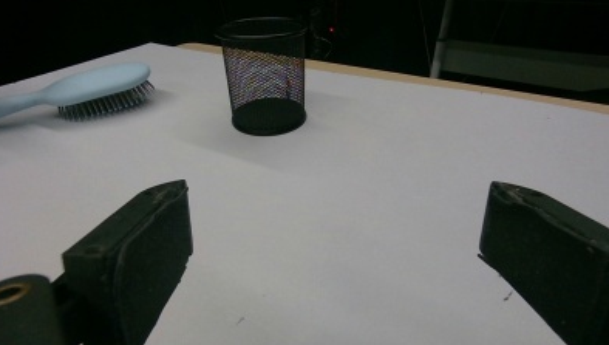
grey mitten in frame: Nope.
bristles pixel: (105, 105)
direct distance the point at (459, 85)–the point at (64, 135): 51.2 centimeters.
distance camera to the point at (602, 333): 6.2 centimeters.
